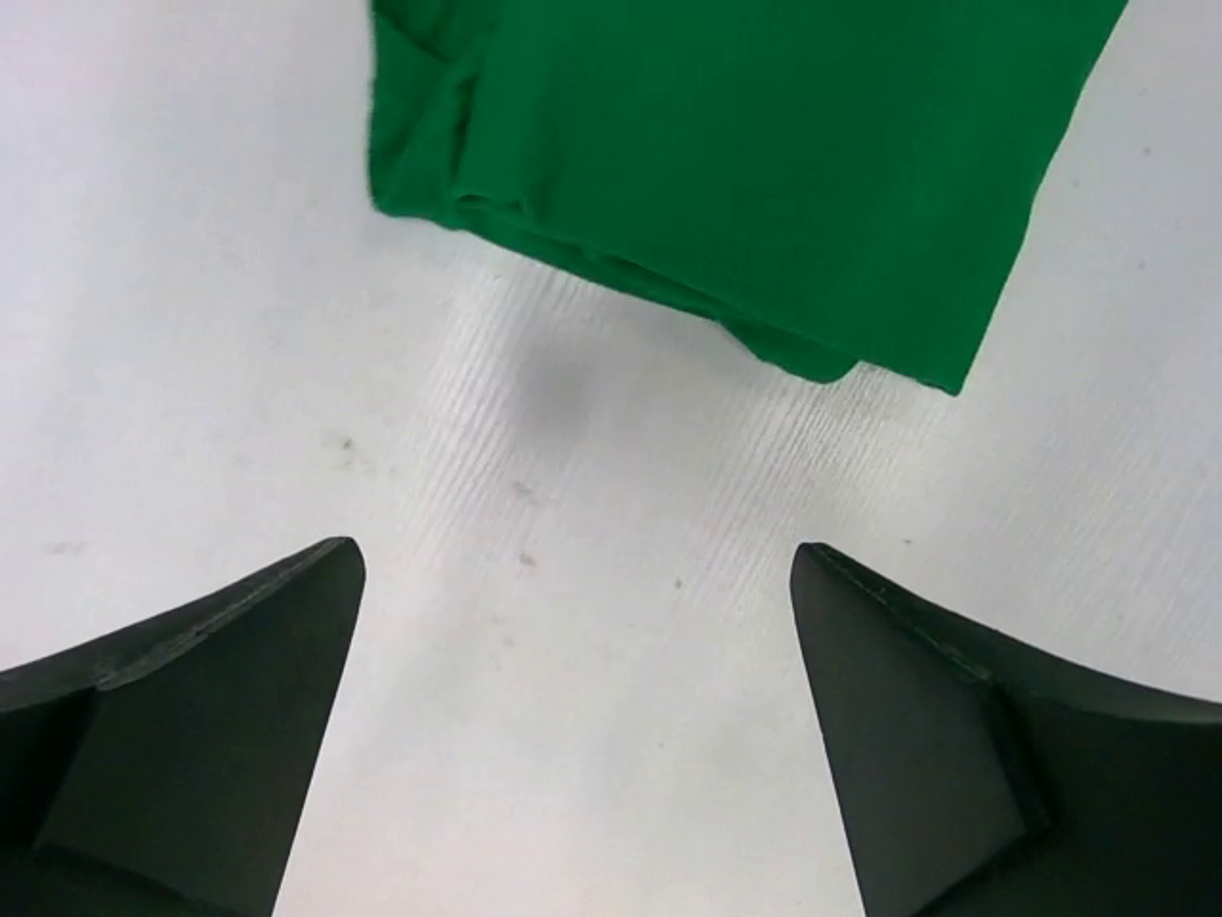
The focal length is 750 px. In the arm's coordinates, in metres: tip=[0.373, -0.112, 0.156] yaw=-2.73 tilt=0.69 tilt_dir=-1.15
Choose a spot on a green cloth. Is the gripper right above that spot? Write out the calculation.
Green cloth: at (808, 172)
Going straight down, the gripper lands at: (591, 441)
Gap right in the picture ~ 0.072 m
Gap up in the picture ~ 0.094 m
Picture right, in the arm's axes = (cos(yaw), sin(yaw)) = (cos(-2.73), sin(-2.73)) = (-0.916, -0.400)
Picture up, in the arm's axes = (-sin(yaw), cos(yaw)) = (0.400, -0.916)
Move = gap right * picture right + gap up * picture up = 0.072 * (-0.916, -0.400) + 0.094 * (0.400, -0.916) = (-0.028, -0.115) m
Target = tip + move = (0.373, -0.112) + (-0.028, -0.115) = (0.345, -0.227) m
Length of the move = sqrt((-0.028)**2 + (-0.115)**2) = 0.118 m
Lined up (within 0.02 m)? 0.118 >= 0.02, so no
